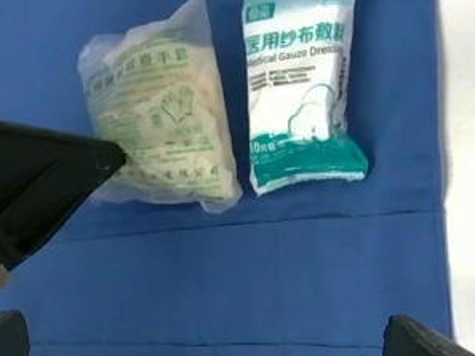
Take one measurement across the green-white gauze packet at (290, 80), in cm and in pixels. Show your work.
True size ≈ 4.8 cm
Edges: (249, 83), (348, 76)
Apparent size = √((348 - 249)² + (83 - 76)²) = 99 px
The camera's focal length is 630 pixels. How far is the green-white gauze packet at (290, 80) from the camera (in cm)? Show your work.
Depth = focal length × true size / apparent size = 630 × 4.8 / 99 = 30.5 cm
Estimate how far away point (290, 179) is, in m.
0.314
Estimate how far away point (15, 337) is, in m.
0.142
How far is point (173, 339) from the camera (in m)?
0.372
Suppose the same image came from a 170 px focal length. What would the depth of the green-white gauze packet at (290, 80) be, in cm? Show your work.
Depth = focal length × true size / apparent size = 170 × 4.8 / 99 = 8.2 cm
